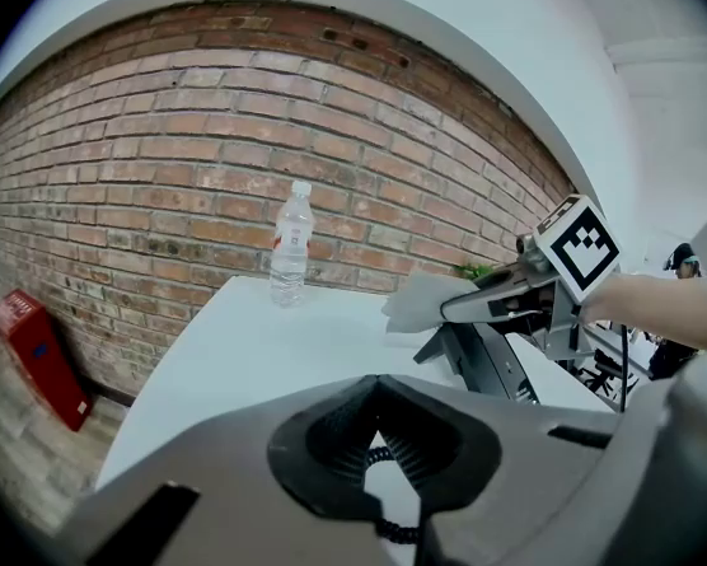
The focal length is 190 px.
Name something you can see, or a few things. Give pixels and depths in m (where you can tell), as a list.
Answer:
- telephone [486,364]: 0.195 m
- coiled black cord [380,453]

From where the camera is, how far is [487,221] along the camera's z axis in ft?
1.726

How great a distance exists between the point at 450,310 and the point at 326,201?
0.358m

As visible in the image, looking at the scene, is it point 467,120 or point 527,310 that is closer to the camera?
point 527,310

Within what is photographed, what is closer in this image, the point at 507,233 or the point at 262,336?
the point at 262,336

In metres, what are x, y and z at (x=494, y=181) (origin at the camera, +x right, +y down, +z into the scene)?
(0.441, -0.329, 0.476)

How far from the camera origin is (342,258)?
0.483m

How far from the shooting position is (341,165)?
1.309ft

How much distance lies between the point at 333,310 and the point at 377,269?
181mm

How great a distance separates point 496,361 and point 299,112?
586 mm

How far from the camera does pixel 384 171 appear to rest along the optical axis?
1.377 feet

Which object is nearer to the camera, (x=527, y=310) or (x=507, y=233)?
(x=527, y=310)

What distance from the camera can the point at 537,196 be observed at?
0.526m

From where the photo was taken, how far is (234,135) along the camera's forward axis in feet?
1.074

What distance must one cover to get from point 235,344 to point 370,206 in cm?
39.5

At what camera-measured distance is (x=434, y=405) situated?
0.068 m

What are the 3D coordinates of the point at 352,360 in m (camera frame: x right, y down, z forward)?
(-0.002, 0.116, 0.275)

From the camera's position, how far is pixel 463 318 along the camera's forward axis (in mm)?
196
